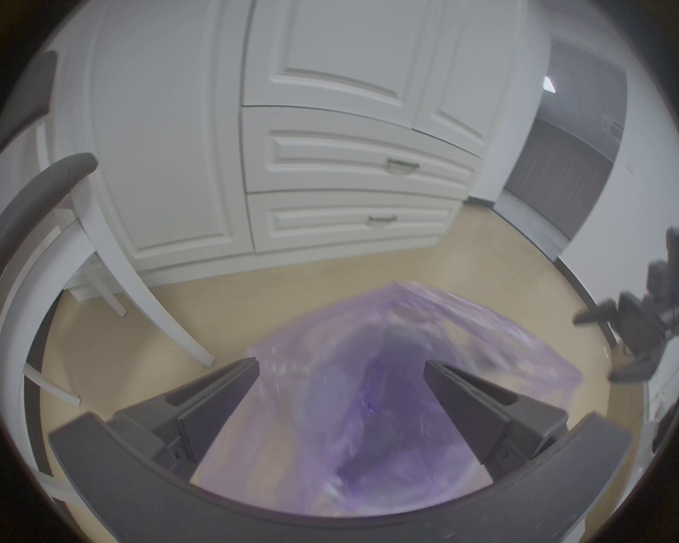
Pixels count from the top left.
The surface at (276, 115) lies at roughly 272 millimetres from the camera.
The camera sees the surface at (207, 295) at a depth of 460 millimetres.
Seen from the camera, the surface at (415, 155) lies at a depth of 431 millimetres.
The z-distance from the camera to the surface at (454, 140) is 426 millimetres.
